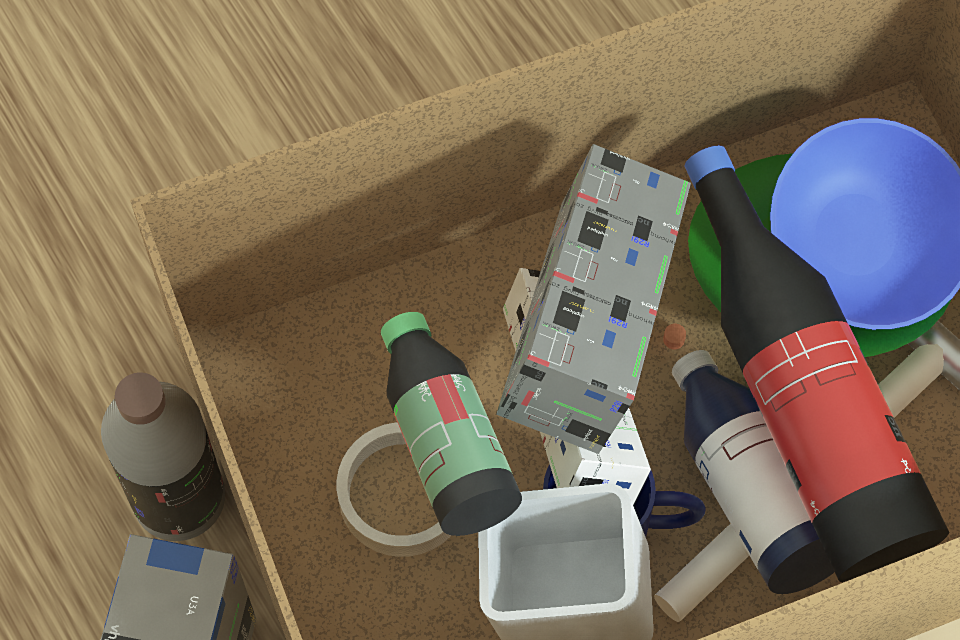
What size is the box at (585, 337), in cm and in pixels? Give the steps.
Actual size ≈ 19.5 cm
Edge pixels: (555, 437), (640, 163)
Size in pixels = sqrt((640 - 555)^2 + (437 - 163)^2) = 287 px
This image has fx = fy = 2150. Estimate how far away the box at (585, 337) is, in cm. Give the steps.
Depth = focal length * actual size / size in pixels = 2150 * 19.5 / 287 = 146.1 cm
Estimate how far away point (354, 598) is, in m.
1.49
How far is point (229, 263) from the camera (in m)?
1.49
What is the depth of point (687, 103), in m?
1.54
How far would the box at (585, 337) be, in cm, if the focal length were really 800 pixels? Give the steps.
Depth = focal length * actual size / size in pixels = 800 * 19.5 / 287 = 54.4 cm
